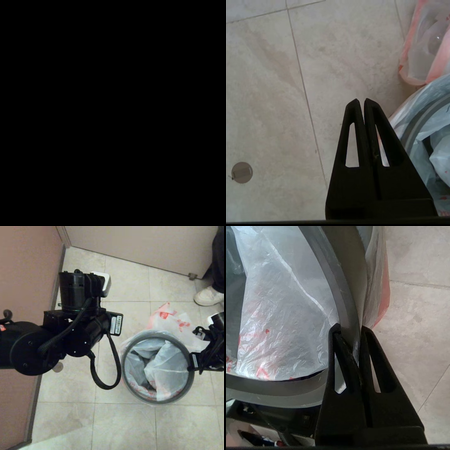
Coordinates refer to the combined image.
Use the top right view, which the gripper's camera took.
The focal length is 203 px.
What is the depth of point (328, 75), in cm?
58.1
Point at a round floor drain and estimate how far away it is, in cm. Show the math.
Position in the image: (241, 172)
Edges: (242, 161), (242, 183)
Apparent span = 183 - 161 = 22 px
Actual span ≈ 6.2 cm
Depth = focal length × actual span / apparent span = 203 × 6.2 / 22 = 57.2 cm
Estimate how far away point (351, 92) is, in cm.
57.6
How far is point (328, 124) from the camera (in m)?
0.577
